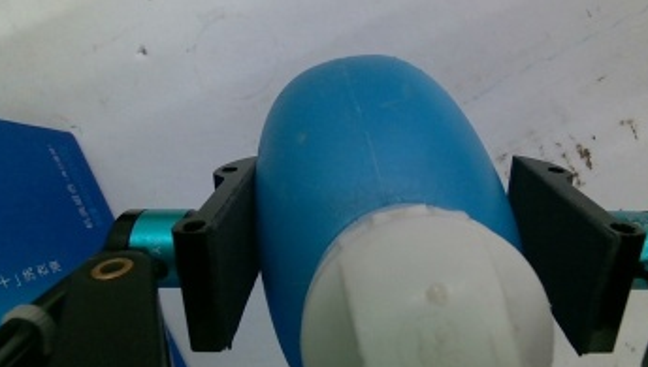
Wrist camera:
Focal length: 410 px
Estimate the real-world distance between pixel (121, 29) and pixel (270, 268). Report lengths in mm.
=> 215
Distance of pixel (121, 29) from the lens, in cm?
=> 24.4
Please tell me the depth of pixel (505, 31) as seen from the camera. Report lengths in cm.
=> 23.2
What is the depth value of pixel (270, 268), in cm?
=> 9.1
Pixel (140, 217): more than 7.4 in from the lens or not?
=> no
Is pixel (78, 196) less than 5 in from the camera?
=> no
